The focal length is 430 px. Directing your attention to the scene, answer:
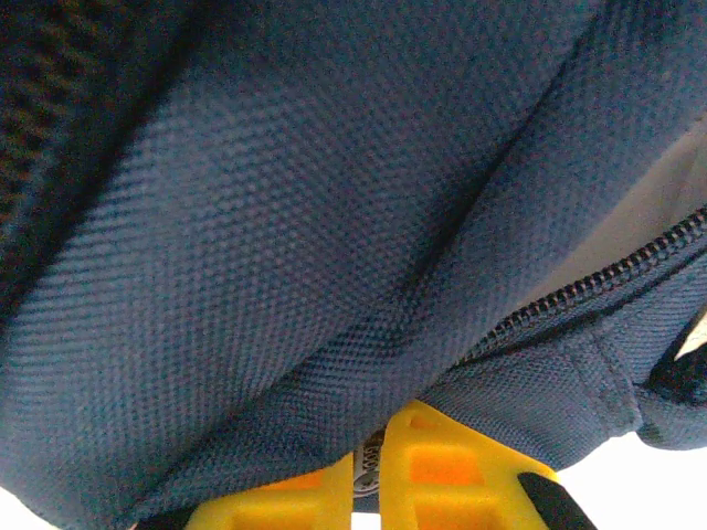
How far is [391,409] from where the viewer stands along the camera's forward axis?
0.07 m

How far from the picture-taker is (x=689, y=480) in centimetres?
14.7

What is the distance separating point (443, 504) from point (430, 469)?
1.3 cm

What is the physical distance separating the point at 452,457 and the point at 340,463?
19mm

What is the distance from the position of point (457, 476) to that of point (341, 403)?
25 mm

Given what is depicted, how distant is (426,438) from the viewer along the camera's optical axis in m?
0.07

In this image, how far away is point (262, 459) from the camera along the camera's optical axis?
6.1 centimetres

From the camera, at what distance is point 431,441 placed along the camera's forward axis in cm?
7.3

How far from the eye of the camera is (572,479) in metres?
0.15

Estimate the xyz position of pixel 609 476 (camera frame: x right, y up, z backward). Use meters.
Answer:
(0.091, -0.075, -0.152)

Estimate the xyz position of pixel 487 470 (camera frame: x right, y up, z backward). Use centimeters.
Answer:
(2.0, -3.1, -6.4)

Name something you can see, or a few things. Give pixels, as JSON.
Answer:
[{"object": "backpack", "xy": [275, 222]}, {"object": "zipper", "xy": [595, 282]}]

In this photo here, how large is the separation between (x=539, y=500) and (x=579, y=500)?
0.12 m

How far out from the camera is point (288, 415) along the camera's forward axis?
6.6 centimetres

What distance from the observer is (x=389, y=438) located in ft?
0.24
